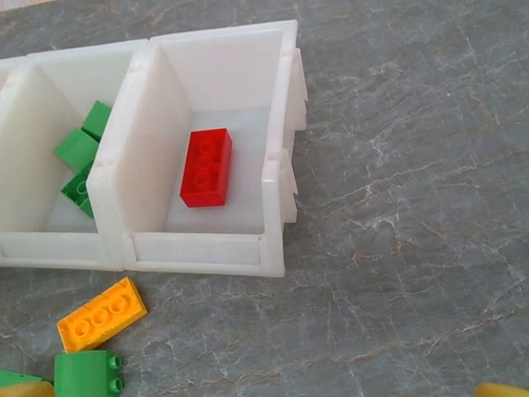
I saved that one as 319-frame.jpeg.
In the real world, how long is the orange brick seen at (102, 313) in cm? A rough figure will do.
7 centimeters

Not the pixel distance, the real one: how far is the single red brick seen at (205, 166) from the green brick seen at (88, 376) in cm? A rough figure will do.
18 centimeters

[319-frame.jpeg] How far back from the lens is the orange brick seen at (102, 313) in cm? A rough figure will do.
31 centimeters

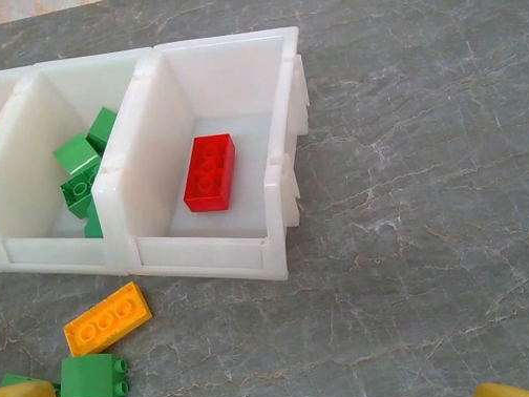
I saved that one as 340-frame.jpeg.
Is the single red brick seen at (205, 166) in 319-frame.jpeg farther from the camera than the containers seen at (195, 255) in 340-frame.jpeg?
yes

